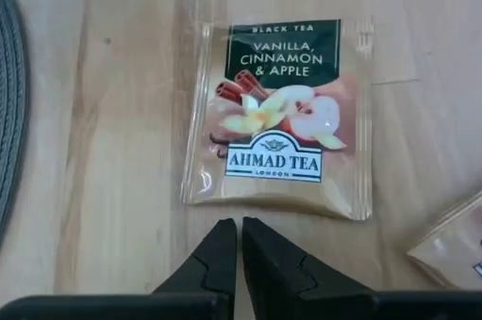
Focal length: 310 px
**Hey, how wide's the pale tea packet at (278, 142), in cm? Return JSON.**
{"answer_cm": 6.5}

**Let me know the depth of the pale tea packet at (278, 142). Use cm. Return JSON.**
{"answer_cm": 11.1}

